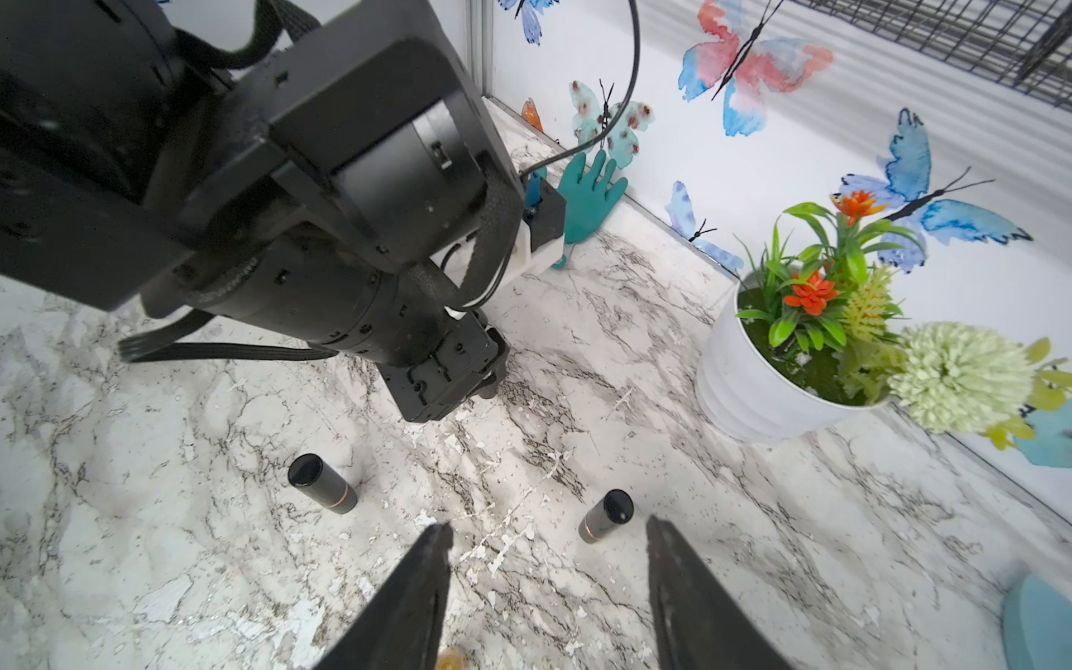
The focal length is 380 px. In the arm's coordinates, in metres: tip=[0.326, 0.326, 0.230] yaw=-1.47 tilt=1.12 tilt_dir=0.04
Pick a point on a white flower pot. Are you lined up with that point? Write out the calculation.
White flower pot: at (754, 403)
Where the gripper would land if lowered vertically: (501, 606)
Error right in the picture ≈ 0.185 m
Error up in the picture ≈ 0.122 m
Picture right, in the arm's axes = (cos(yaw), sin(yaw)) = (cos(-1.47), sin(-1.47)) = (0.101, -0.995)
Picture up, in the arm's axes = (-sin(yaw), cos(yaw)) = (0.995, 0.101)
Move = error right · picture right + error up · picture up = 0.185 · (0.101, -0.995) + 0.122 · (0.995, 0.101) = (0.140, -0.172) m
New position = tip + move = (0.326, 0.326) + (0.140, -0.172) = (0.466, 0.154) m
Distance to move = √(0.140² + (-0.172)²) = 0.222 m
Lined up (within 0.02 m)? 0.222 ≥ 0.02, so no
